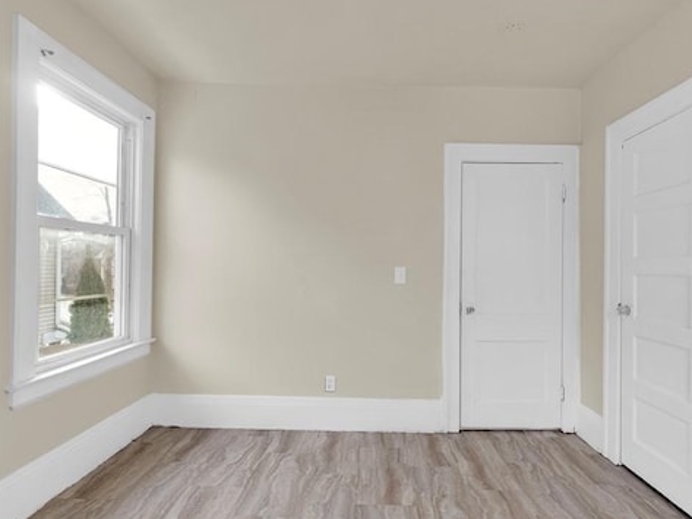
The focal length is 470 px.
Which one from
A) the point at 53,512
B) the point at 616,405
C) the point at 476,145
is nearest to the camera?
the point at 53,512

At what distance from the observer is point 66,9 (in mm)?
2416

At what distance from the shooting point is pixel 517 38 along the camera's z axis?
2.54 m

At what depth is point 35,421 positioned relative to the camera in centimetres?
227

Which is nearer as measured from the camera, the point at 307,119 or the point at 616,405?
the point at 616,405

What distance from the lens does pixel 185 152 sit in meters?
3.41

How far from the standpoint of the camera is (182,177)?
3.40 meters

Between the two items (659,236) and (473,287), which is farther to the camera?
(473,287)

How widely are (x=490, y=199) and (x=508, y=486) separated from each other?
1.85m

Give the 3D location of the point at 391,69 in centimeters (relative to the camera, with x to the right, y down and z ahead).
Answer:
(30, -123, 299)

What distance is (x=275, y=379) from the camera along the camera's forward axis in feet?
11.0

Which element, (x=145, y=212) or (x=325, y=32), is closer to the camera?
(x=325, y=32)

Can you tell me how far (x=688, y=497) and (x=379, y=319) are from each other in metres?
1.97

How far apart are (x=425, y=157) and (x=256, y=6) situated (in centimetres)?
148

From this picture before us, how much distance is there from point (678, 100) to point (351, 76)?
6.24ft

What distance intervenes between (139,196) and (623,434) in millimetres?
3405

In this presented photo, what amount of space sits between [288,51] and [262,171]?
862mm

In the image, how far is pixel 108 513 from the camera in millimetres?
2235

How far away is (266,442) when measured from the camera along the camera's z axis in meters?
3.09

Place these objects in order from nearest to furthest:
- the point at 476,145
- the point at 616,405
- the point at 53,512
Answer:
the point at 53,512, the point at 616,405, the point at 476,145

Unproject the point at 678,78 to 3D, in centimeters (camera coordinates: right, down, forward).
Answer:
(162, -88, 217)

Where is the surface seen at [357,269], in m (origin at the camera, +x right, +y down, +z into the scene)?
(0.09, 0.07, 3.33)

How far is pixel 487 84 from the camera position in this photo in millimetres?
3190
